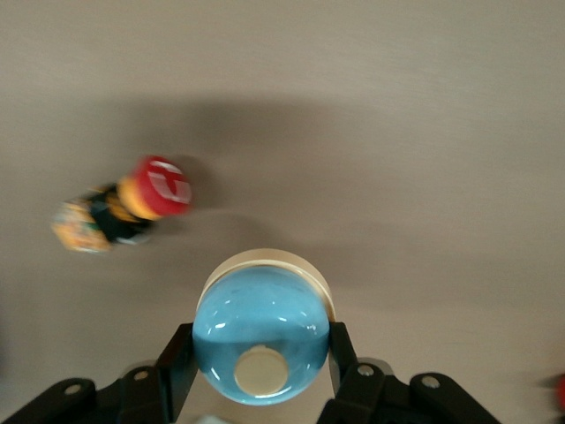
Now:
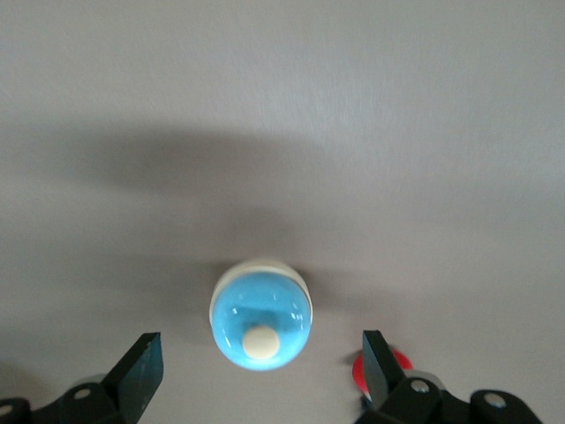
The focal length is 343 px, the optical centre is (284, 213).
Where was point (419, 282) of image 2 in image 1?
out of view
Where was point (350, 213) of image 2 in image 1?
[554, 251]
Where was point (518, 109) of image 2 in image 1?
out of view
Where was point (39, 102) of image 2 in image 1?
[284, 178]
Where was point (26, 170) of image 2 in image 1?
[270, 232]
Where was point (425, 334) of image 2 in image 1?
out of view
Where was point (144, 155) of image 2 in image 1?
[366, 213]
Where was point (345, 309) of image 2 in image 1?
[543, 335]
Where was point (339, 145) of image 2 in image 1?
[547, 191]
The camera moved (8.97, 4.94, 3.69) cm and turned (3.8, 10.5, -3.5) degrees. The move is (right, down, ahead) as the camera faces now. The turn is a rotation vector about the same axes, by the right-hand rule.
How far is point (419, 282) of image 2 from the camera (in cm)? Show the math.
Same point in image 1: out of view, so can't triangulate
Estimated depth: about 22.2 cm
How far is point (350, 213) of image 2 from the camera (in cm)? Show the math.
Same point in image 1: (554, 251)
Lens distortion: small
Without the rotation = (554, 251) rotated by (-3.8, -10.5, 3.5) degrees = (463, 282)
Parallax in x = 463 - 350 = 113 px
Pixels from centre = 463 - 284 = 179 px
Depth = (focal length * move right - pixels from centre * move ahead) / parallax = (343 * 8.97 - 179 * 3.69) / 113 = (3076.71 - 660.51) / 113 = 2416.2 / 113 = 21.4 cm
